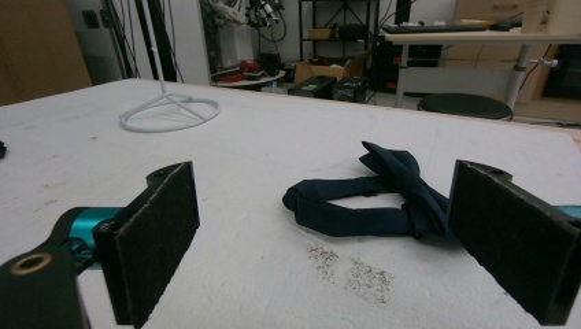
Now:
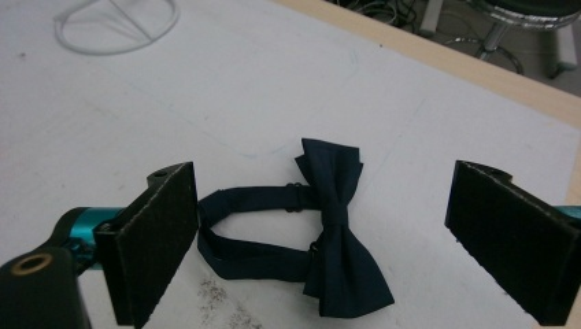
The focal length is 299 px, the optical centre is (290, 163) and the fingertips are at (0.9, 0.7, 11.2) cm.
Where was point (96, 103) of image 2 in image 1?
[166, 156]
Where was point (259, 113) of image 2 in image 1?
[311, 148]
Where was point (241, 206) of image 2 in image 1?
[325, 194]
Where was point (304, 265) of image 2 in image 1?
[404, 218]
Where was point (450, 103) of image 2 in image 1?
[459, 129]
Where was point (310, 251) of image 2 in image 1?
[403, 208]
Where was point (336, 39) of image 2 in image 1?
[351, 109]
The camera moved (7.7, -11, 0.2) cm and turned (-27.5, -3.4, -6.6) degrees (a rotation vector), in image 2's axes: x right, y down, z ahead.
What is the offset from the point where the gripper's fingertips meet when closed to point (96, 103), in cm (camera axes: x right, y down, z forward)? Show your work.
Same point in image 1: (166, 156)
Lens distortion: small
Without the rotation = (166, 156) rotated by (27.5, 3.4, 6.6) degrees = (180, -15)
Shift in y = -15 - 103 = -118 px
Pixels from centre = -15 - 163 = -178 px
Depth = (focal length · move down - pixels from centre · move ahead) / shift = (299 · (-11) - (-178) · 0.2) / (-118) = (-3289 - (-35.6)) / (-118) = -3253.4 / (-118) = 27.6 cm
Right of the camera ≈ -18.2 cm
Down from the camera ≈ -5.6 cm
From the fingertips = (right, down, depth) - fingertips = (-18.2, -5.6, 27.6) - (0.9, 0.7, 11.2) = (-19.1, -6.3, 16.4) cm
Would closing now pinch that exact spot? no
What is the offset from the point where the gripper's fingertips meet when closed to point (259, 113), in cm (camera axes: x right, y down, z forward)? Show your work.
Same point in image 1: (311, 148)
Lens distortion: small
Without the rotation = (311, 148) rotated by (27.5, 3.4, 6.6) degrees = (345, -8)
Shift in y = -8 - 113 = -121 px
Pixels from centre = -8 - 163 = -171 px
Depth = (focal length · move down - pixels from centre · move ahead) / shift = (299 · (-11) - (-171) · 0.2) / (-121) = (-3289 - (-34.2)) / (-121) = -3254.8 / (-121) = 26.9 cm
Right of the camera = (x - centre x) · depth / focal length = (259 - 290) · 26.9 / 299 = -2.8 cm
Down from the camera = (y - centre y) · depth / focal length = (113 - 163) · 26.9 / 299 = -4.5 cm
From the fingertips = (right, down, depth) - fingertips = (-2.8, -4.5, 26.9) - (0.9, 0.7, 11.2) = (-3.7, -5.2, 15.7) cm
Would closing now pinch that exact spot? no
